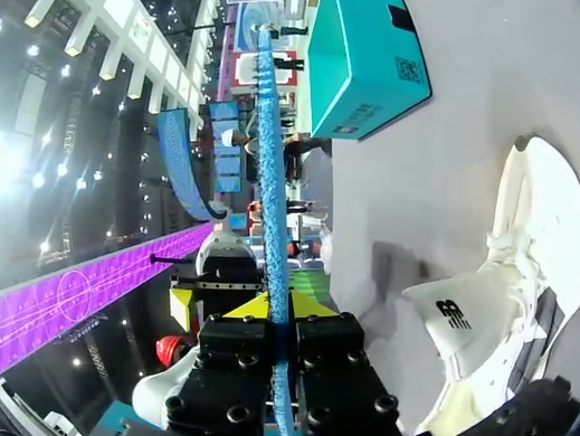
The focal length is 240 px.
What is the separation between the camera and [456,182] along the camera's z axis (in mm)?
264

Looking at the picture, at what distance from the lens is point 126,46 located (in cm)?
412.9

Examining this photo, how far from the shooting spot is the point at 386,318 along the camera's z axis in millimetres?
473

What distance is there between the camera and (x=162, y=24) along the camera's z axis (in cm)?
514.9

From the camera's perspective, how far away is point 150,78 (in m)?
5.64

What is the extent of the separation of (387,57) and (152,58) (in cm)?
830.3

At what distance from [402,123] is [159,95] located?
8.01 metres

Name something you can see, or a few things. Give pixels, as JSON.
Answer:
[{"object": "insole", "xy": [274, 206]}, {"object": "shoe", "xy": [528, 275]}]

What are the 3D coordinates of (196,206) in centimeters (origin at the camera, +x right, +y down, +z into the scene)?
(-321.5, -38.7, 769.3)

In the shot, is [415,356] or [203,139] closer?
[415,356]

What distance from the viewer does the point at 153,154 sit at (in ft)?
21.98

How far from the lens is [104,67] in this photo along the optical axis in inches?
146.89

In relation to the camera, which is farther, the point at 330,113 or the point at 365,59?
the point at 330,113

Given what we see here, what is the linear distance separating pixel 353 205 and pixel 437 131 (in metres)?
0.44

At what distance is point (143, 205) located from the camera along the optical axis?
6511 mm

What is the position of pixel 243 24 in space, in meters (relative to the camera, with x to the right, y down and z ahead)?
(-1.465, -6.259, 5.668)

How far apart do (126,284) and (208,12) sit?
32.088ft

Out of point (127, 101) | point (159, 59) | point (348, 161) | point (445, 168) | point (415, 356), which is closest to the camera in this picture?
point (445, 168)
